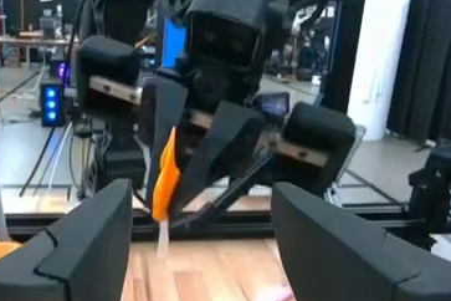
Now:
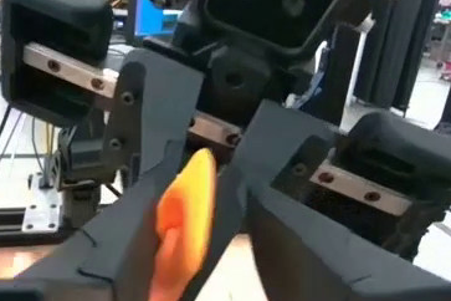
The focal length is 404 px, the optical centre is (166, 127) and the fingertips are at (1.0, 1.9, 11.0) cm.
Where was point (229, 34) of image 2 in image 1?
[205, 62]
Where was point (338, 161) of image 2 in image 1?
[282, 137]
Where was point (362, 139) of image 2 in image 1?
[290, 121]
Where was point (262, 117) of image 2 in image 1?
[221, 109]
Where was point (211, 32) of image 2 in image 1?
[195, 62]
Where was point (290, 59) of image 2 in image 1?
[243, 74]
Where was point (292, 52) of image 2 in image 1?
[244, 70]
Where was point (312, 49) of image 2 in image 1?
[259, 67]
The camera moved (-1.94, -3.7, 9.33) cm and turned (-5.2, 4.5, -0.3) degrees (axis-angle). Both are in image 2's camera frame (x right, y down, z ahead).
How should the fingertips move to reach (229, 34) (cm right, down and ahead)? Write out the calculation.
Match in image 1: (205, 62)
Lens distortion: small
With the camera's turn undone = (205, 62) rotated by (5.2, -4.5, 0.3) degrees = (174, 24)
Parallax in x = 174 - 229 = -55 px
Pixels from centre = 174 - 166 = 8 px
Depth = (focal length * move right - pixels from centre * move ahead) / parallax = (404 * (-1.94) - 8 * 9.33) / (-55) = (-783.76 - 74.64) / (-55) = -858.4 / (-55) = 15.6 cm
Right of the camera = (x - centre x) * depth / focal length = (229 - 166) * 15.6 / 404 = 2.4 cm
Down from the camera = (y - centre y) * depth / focal length = (34 - 127) * 15.6 / 404 = -3.6 cm
From the fingertips = (right, down, depth) - fingertips = (2.4, -3.6, 15.6) - (1.0, 1.9, 11.0) = (1.4, -5.5, 4.6) cm
Between the fingers? no
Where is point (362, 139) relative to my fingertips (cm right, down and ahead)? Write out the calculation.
Match in image 1: (290, 121)
Lens distortion: small
With the camera's turn undone = (290, 121) rotated by (5.2, -4.5, 0.3) degrees = (257, 85)
Parallax in x = 257 - 362 = -105 px
Pixels from centre = 257 - 166 = 91 px
Depth = (focal length * move right - pixels from centre * move ahead) / parallax = (404 * (-1.94) - 91 * 9.33) / (-105) = (-783.76 - 849.03) / (-105) = -1632.79 / (-105) = 15.6 cm
Right of the camera = (x - centre x) * depth / focal length = (362 - 166) * 15.6 / 404 = 7.6 cm
Down from the camera = (y - centre y) * depth / focal length = (139 - 127) * 15.6 / 404 = 0.5 cm
From the fingertips = (right, down, depth) - fingertips = (7.6, 0.5, 15.6) - (1.0, 1.9, 11.0) = (6.6, -1.4, 4.6) cm
Between the fingers? no
